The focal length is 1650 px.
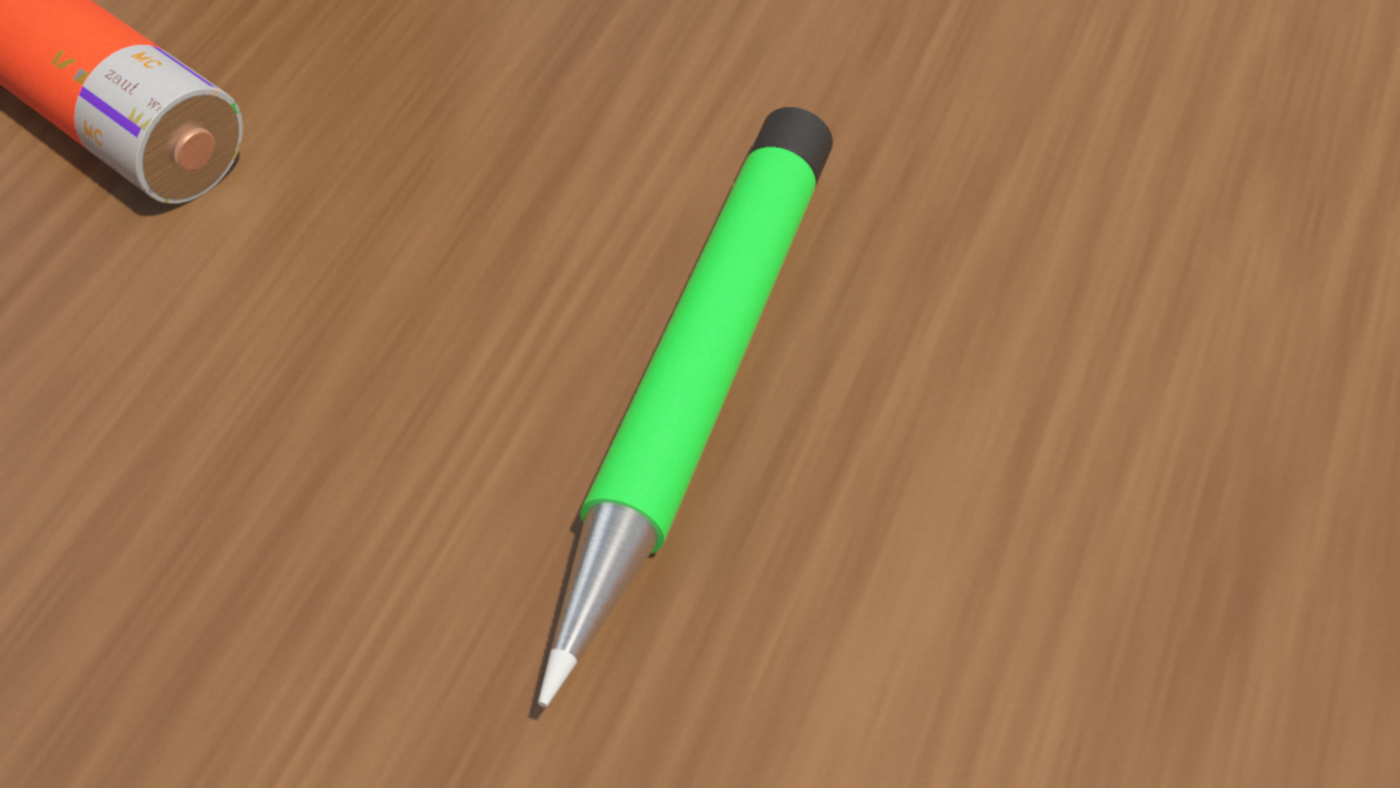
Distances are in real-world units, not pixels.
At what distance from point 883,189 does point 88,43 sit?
134 mm

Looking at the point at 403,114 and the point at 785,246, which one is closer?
the point at 785,246

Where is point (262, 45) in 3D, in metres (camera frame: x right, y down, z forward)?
(-0.080, -0.064, 0.302)

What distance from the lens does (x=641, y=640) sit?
0.735 feet

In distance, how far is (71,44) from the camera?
0.270 metres

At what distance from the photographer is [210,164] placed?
274mm

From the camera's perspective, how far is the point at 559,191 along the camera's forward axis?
0.914ft

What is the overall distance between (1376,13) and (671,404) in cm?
16.9

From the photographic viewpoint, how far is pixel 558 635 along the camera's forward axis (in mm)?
215

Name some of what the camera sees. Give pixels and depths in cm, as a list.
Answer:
- marker (688,379): 23.7 cm

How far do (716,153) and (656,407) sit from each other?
2.66 inches

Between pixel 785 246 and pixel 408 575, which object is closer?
pixel 408 575

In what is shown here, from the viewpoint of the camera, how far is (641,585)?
0.753 ft

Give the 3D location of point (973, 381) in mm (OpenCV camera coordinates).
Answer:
(42, -2, 253)

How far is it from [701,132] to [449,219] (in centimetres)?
4.7

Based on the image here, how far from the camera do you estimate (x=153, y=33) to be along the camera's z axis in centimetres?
30.4

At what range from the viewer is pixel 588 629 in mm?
216

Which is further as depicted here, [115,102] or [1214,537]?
[115,102]
